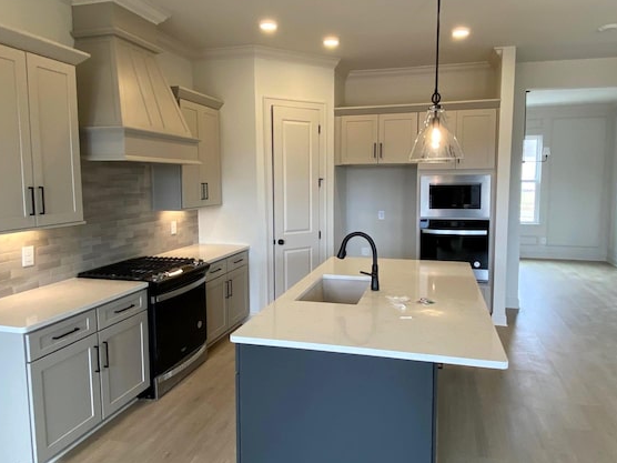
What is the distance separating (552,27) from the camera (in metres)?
3.65

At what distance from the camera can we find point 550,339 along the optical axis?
13.9ft

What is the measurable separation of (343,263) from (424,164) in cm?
191

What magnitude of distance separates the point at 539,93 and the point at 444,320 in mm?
6084

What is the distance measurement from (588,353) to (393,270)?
224 cm

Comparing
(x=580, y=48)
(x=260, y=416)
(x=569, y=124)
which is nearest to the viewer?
(x=260, y=416)

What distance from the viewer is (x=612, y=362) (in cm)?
370

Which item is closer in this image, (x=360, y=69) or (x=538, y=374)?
(x=538, y=374)

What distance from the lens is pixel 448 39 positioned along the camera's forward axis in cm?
400

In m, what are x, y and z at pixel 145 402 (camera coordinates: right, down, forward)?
(-1.15, 1.21, 3.13)

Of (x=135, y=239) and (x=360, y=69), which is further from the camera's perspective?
(x=360, y=69)

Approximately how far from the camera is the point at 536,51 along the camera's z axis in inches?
171

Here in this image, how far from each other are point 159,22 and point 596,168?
794 centimetres

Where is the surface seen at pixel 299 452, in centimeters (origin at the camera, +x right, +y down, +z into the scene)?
(-4, 96, 190)

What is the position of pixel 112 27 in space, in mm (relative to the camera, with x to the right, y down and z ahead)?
(-1345, -1405, 2964)

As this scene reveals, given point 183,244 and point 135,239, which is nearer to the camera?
point 135,239

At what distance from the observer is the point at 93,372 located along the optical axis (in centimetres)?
259

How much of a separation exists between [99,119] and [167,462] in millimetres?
2194

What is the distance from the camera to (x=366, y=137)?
4841 millimetres

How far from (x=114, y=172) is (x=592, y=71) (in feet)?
16.4

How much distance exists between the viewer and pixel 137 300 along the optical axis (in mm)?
2915

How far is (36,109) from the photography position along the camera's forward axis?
98.0 inches

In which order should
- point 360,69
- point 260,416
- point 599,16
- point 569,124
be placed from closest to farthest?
point 260,416 < point 599,16 < point 360,69 < point 569,124
